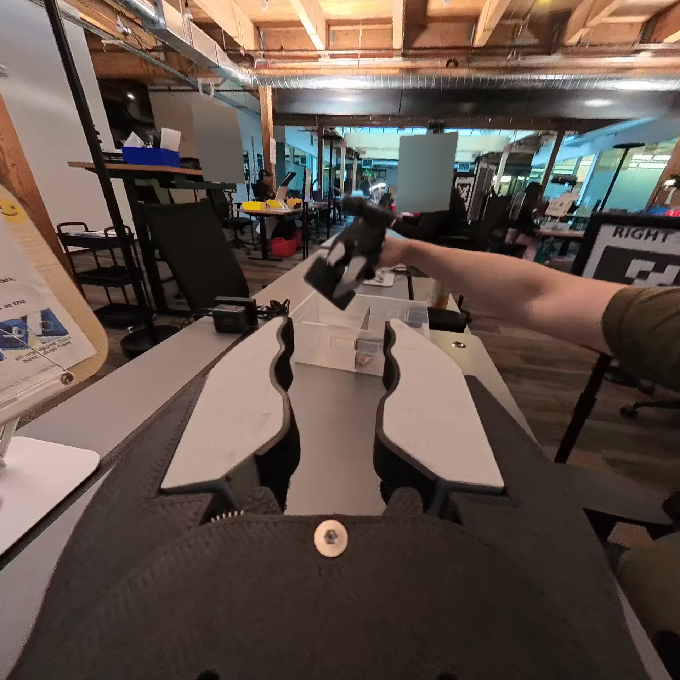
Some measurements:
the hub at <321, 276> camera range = 49.3 cm
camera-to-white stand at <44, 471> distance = 34.9 cm
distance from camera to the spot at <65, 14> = 358.3 cm
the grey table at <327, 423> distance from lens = 45.5 cm
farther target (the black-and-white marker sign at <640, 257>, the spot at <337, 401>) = the black-and-white marker sign at <640, 257>
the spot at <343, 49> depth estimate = 453.7 cm
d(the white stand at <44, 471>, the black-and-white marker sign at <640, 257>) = 108.0 cm
